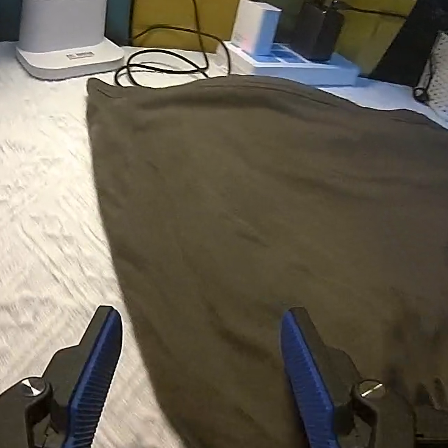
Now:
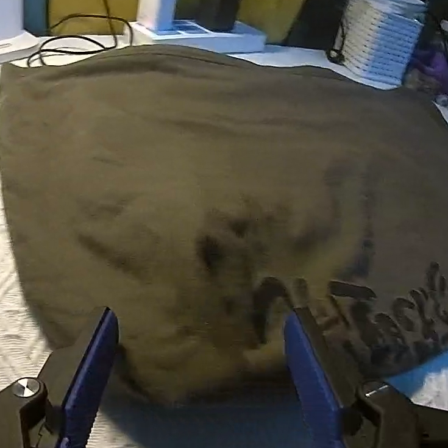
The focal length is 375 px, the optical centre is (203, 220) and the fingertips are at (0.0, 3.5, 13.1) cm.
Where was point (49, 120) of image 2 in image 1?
[153, 162]
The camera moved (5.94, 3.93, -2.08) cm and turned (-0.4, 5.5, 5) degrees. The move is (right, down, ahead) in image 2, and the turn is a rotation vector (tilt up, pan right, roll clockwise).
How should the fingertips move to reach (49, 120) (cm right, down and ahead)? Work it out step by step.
Match in image 1: (153, 162)
Lens distortion: too large to triangulate
Estimated depth ≈ 24.6 cm
Right of the camera ≈ -11.0 cm
Down from the camera ≈ -7.2 cm
Offset = (right, down, depth) − fingertips = (-11.0, -7.2, 24.6) − (0.0, 3.5, 13.1) = (-11.0, -10.7, 11.5) cm
Would the fingertips close on that exact spot? no
